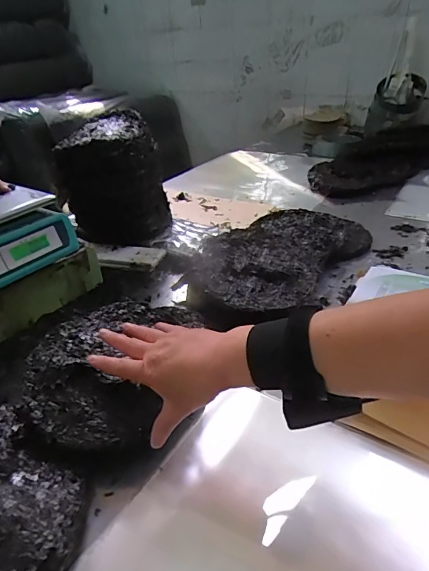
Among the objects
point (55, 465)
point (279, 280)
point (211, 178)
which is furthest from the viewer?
point (211, 178)

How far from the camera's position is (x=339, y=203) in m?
1.080

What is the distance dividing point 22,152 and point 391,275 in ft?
6.821

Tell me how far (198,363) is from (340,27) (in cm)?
183.2

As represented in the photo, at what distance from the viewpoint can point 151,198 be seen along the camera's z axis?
2.777 ft

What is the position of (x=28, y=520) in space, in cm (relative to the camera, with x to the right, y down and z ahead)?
(-16.7, 21.2, 35.4)

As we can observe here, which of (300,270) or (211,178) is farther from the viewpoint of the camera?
(211,178)

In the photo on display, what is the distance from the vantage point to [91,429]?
42.5 centimetres

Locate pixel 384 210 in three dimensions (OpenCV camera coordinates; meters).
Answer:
(0.436, -0.193, 1.006)

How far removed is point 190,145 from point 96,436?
7.905ft

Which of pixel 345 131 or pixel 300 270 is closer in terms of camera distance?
pixel 300 270

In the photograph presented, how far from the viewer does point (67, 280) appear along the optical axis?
70.8 centimetres

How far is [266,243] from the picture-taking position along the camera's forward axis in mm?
700

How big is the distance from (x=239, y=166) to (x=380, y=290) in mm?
925

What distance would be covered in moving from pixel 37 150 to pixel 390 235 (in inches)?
72.96

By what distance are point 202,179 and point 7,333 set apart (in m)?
0.849

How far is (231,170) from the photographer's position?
4.530 feet

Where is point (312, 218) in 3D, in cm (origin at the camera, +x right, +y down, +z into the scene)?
(20.5, -13.9, 81.8)

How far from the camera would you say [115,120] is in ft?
2.802

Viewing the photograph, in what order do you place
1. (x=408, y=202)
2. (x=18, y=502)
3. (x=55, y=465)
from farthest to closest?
(x=408, y=202), (x=55, y=465), (x=18, y=502)

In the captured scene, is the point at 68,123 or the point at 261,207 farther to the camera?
the point at 68,123

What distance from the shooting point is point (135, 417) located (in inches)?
17.02

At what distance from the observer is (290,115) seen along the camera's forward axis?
2053 mm
